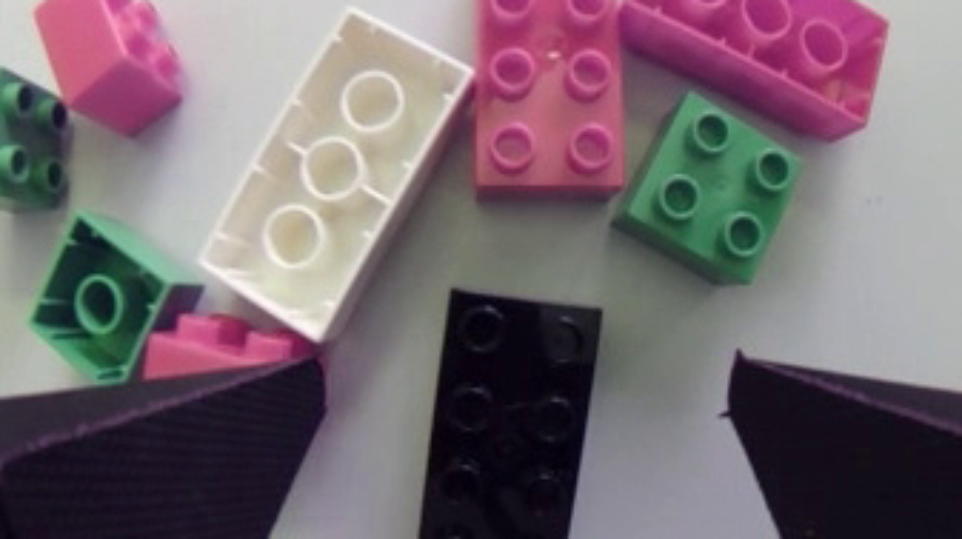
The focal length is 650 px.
The longest side of the white long brick at pixel (338, 172) is approximately 6.3 cm.
The black long brick at pixel (506, 440) and the white long brick at pixel (338, 172) sit about 6.4 cm from each other.
